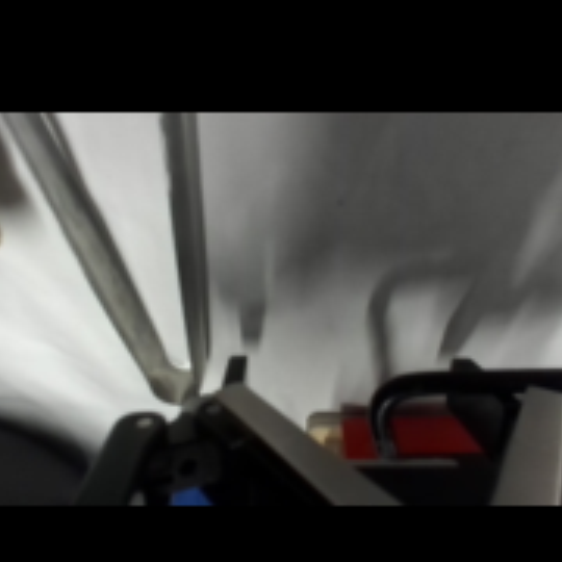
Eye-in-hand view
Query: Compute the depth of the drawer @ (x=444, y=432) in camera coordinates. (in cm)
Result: About 16.6 centimetres
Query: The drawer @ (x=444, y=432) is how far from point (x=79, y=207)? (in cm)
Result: About 17.4 centimetres
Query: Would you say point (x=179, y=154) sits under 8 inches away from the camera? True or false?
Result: True
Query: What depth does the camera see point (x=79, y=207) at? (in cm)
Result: About 13.0 centimetres
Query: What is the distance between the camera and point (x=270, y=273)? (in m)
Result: About 0.145 metres
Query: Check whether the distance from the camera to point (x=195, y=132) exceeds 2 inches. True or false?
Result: True
